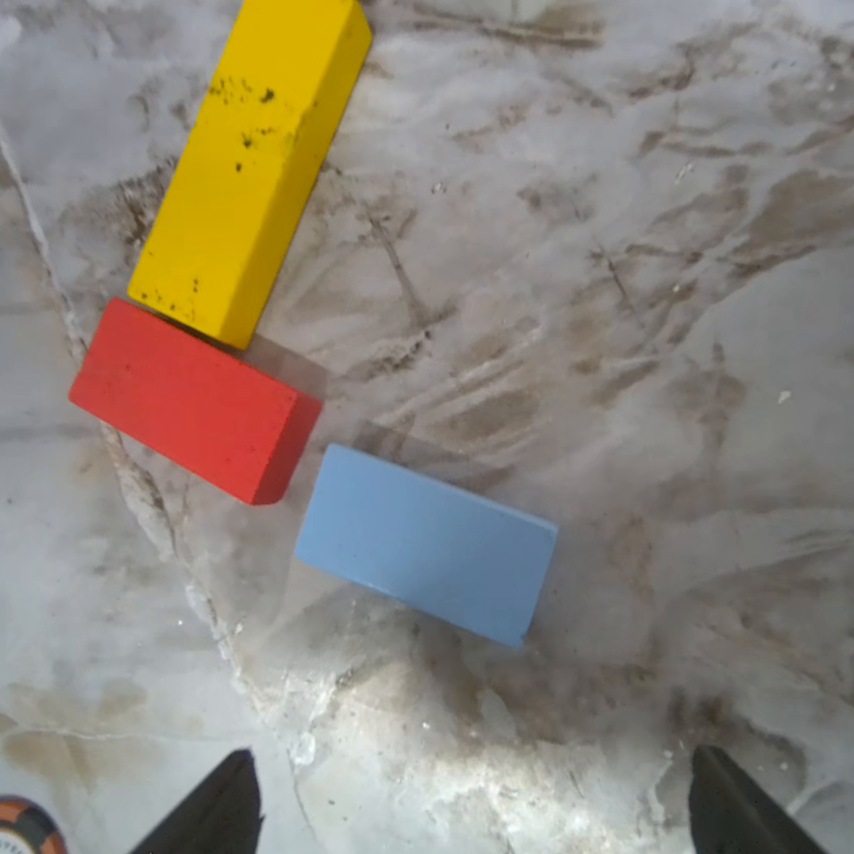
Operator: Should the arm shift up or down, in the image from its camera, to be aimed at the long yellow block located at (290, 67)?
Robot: Up
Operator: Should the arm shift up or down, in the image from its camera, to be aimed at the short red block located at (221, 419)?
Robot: Up
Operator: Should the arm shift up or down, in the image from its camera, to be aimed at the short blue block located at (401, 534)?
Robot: Up
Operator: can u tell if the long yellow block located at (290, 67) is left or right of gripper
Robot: Left
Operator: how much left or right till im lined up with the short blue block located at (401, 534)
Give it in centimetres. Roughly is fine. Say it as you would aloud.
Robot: Two centimetres left
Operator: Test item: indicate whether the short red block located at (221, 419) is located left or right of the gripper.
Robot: Left
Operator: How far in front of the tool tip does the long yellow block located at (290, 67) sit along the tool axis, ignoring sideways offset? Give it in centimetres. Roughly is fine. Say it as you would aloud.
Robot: Ten centimetres
